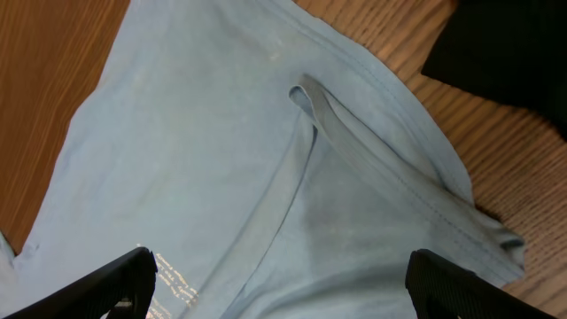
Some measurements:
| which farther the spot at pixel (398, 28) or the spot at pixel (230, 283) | the spot at pixel (230, 283) |
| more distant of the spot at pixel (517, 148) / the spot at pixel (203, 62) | the spot at pixel (203, 62) |
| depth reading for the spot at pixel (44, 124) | 314 mm |
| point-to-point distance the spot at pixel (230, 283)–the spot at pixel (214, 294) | 23 mm |
